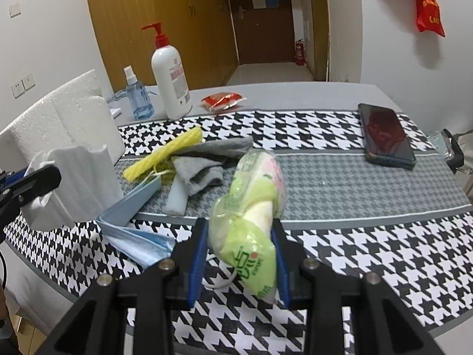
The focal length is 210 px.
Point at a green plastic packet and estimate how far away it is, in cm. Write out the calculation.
Location: (242, 217)
Edge pixels: (210, 218), (271, 226)
Size in the image = √((271 − 210)² + (226 − 218)²) = 62 px
True size ≈ 3.1 cm
Depth = focal length × true size ÷ size in the image = 210 × 3.1 ÷ 62 = 10.5 cm
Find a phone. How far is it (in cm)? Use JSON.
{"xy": [386, 140], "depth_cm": 24.4}
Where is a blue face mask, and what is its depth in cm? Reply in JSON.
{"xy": [146, 248], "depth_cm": 16.6}
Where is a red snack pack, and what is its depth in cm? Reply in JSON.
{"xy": [217, 103], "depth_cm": 37.5}
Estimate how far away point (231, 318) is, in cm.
13.3
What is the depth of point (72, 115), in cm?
21.8
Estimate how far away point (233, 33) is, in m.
3.173
